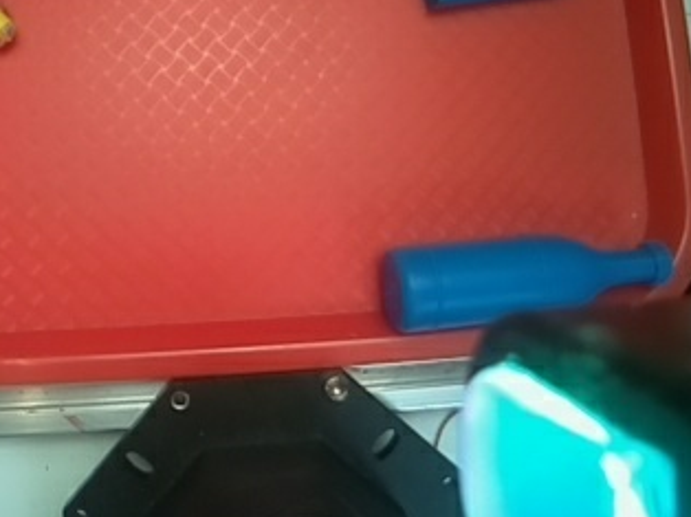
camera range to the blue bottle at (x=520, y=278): 28 centimetres
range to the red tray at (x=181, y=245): 29 centimetres
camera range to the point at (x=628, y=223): 33 centimetres
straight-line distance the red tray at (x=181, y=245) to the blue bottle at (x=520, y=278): 13 centimetres
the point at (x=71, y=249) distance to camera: 28 centimetres
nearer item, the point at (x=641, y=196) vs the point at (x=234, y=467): the point at (x=234, y=467)
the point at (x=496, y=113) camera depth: 31 centimetres
